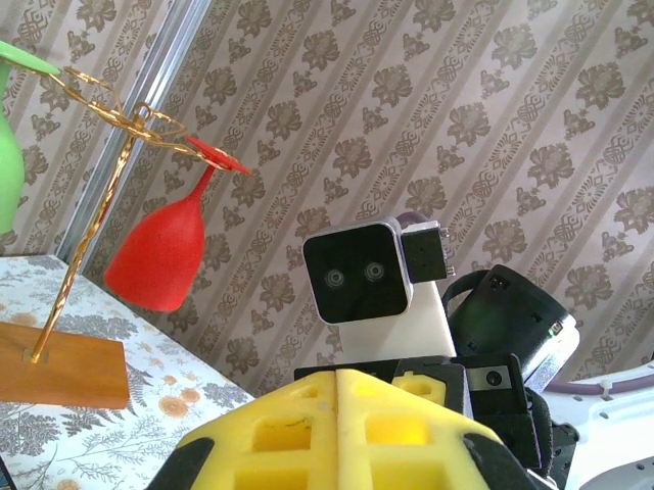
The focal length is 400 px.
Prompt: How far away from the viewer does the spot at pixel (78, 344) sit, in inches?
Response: Approx. 20.8 in

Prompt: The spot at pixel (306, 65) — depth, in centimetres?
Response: Approx. 69.0 cm

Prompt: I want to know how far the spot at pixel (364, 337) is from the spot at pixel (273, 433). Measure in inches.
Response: Approx. 4.6 in

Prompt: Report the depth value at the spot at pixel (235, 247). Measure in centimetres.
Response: Approx. 72.4 cm

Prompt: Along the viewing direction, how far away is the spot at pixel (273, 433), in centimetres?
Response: Approx. 7.3 cm

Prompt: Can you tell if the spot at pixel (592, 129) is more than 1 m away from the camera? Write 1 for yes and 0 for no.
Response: 0

